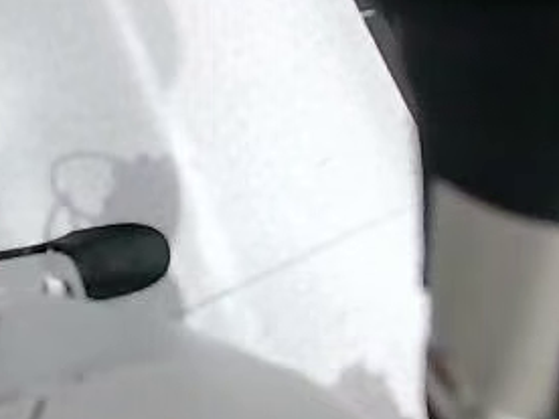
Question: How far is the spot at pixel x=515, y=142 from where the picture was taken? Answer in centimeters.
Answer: 6.8

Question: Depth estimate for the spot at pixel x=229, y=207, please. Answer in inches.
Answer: 28.2

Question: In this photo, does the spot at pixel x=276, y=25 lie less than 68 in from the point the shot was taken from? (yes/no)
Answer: Yes

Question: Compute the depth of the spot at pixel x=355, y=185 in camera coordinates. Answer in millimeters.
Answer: 782

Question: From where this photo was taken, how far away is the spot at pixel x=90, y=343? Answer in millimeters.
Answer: 255

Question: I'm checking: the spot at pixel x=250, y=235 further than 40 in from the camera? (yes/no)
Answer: No

